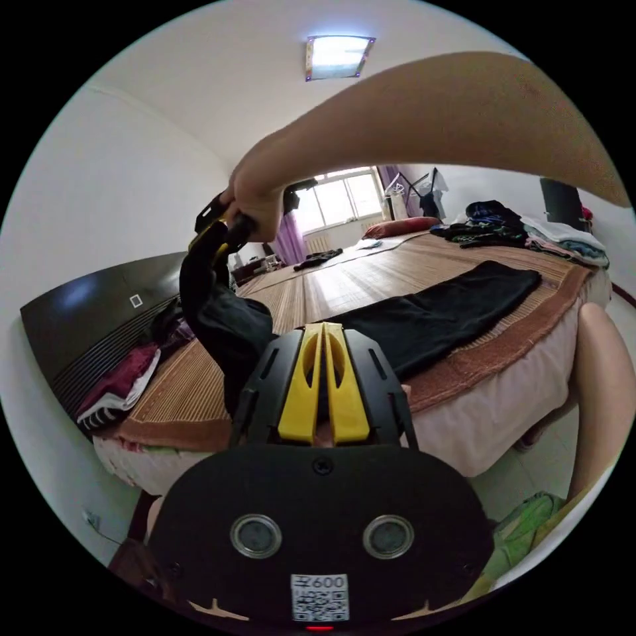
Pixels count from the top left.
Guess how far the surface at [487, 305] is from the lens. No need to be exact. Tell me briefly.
Approximately 0.50m.

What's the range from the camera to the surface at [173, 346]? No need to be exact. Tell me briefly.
About 1.20m from the camera.

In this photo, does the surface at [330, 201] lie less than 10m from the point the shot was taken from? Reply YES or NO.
YES

